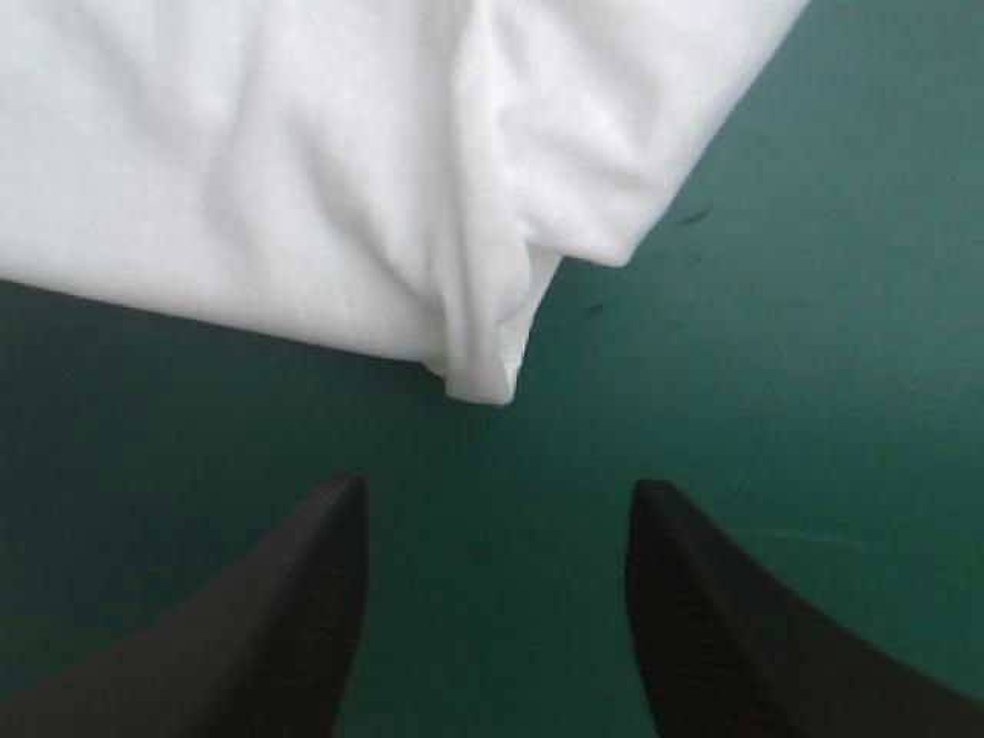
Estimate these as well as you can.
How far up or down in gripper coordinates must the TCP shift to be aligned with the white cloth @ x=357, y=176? Up 4.7 cm
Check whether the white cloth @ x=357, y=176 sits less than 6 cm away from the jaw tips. No
